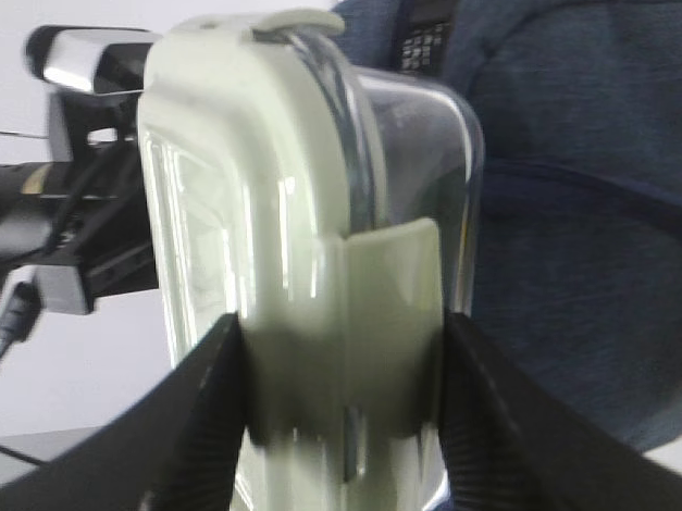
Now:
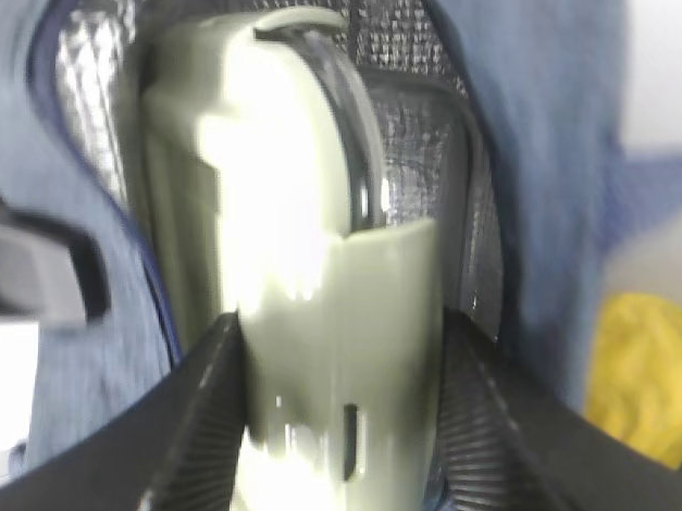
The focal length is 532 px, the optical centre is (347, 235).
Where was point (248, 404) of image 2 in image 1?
on the gripper
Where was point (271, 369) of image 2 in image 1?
moved
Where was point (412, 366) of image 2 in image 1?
moved
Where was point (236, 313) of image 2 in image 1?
moved
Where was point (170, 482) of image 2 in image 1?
on the gripper
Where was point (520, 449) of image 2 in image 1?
on the gripper
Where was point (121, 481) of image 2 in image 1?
on the gripper
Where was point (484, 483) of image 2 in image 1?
on the gripper
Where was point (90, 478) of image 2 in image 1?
on the gripper
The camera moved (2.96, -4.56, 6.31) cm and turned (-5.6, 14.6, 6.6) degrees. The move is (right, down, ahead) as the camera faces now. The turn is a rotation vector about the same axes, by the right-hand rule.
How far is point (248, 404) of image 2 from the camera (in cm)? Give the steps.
Match in image 1: it moves with the camera, so can't triangulate
Depth ~ 10.0 cm
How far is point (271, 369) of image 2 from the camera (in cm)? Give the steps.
Match in image 1: it moved, so can't triangulate
Depth ~ 10.3 cm
